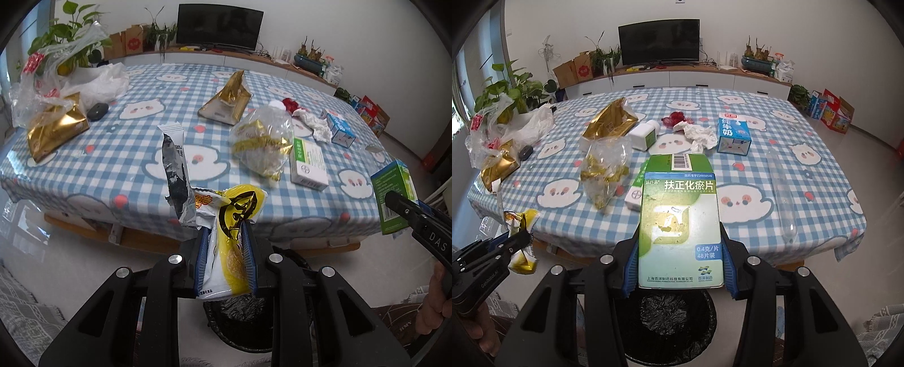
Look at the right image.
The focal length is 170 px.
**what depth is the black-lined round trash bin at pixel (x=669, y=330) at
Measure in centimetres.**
45.5

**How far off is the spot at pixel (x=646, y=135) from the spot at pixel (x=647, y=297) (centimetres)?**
56.2

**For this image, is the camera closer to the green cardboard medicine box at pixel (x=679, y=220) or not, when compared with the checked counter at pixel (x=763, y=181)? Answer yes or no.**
yes

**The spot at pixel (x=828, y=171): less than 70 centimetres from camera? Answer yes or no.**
yes

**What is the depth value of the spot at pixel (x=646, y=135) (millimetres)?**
330

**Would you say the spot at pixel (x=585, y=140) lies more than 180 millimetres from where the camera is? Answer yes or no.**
yes

